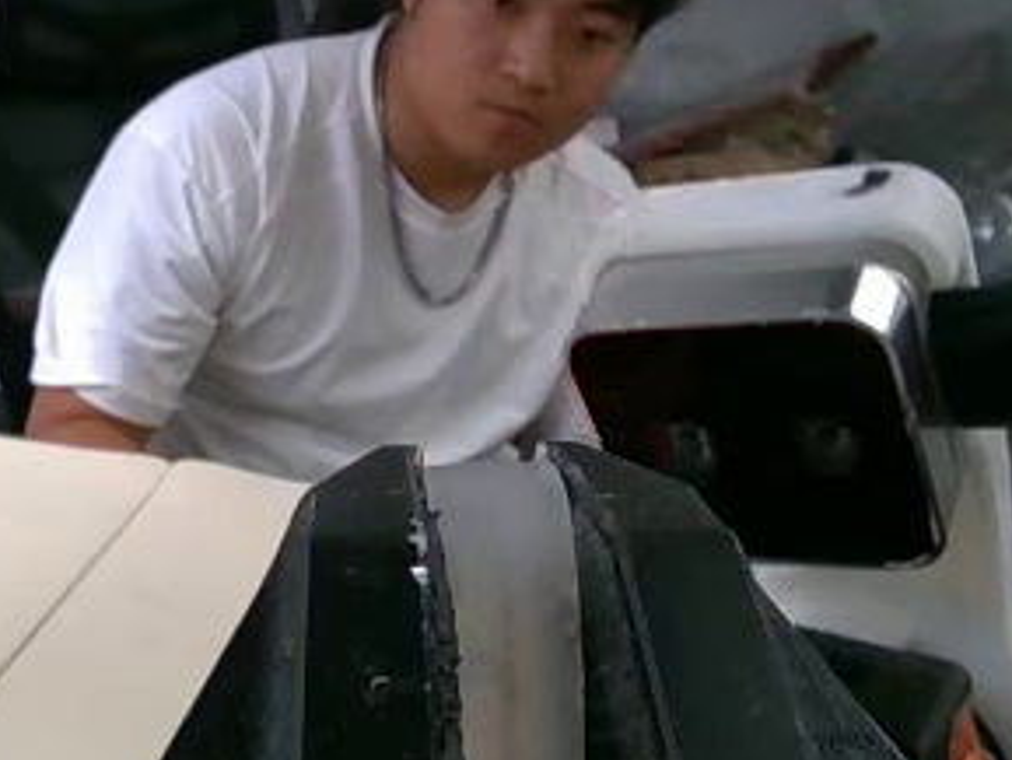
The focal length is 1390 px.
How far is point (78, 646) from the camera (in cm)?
54.9
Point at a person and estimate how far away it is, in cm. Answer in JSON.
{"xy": [383, 211], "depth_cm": 104.9}
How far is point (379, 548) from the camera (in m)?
0.082
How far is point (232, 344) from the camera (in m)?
1.039
